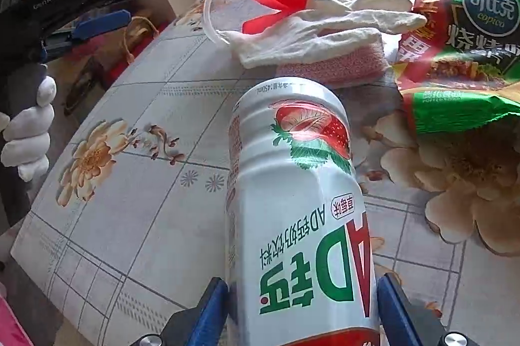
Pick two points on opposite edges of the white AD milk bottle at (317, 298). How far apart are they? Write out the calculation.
Physical span ≈ 5.2 cm
Edges: (230, 301), (376, 296)
Span in pixels = √((376 − 230)² + (301 − 296)²) = 146 px
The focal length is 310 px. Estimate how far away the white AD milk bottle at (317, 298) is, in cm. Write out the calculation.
Depth = focal length × physical span ÷ span in pixels = 310 × 5.2 ÷ 146 = 11.0 cm
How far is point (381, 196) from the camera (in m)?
0.15
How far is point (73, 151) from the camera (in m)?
0.27
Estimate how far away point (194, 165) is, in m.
0.20
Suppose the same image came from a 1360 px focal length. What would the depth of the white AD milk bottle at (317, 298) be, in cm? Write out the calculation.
Depth = focal length × physical span ÷ span in pixels = 1360 × 5.2 ÷ 146 = 48.4 cm
